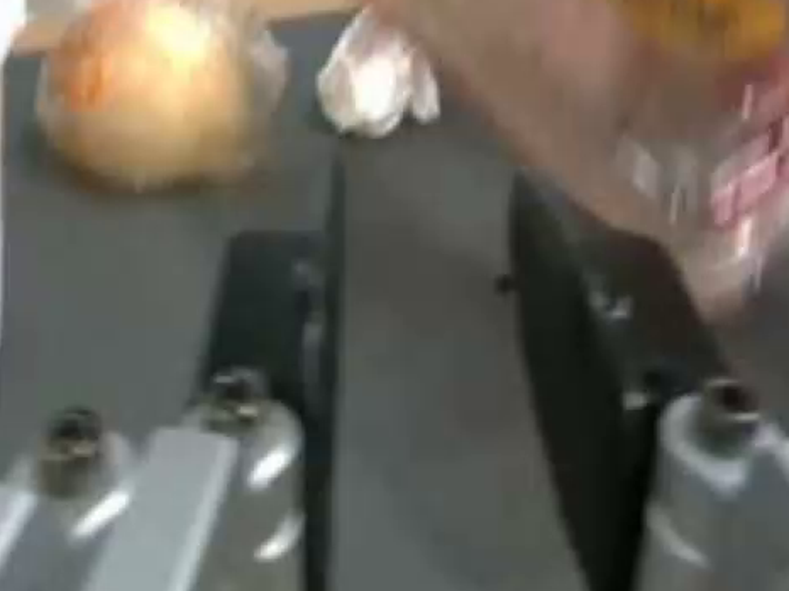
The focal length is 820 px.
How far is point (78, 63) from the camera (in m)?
0.346
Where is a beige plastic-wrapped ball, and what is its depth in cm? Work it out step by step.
Location: (156, 95)
Opposite edges: (49, 54), (264, 131)
Size in pixels = √((264 - 49)² + (131 - 54)²) = 228 px
True size ≈ 9.6 cm
Depth = focal length × true size / size in pixels = 820 × 9.6 / 228 = 34.5 cm
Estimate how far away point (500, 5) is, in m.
0.265
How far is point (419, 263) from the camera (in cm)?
33.2
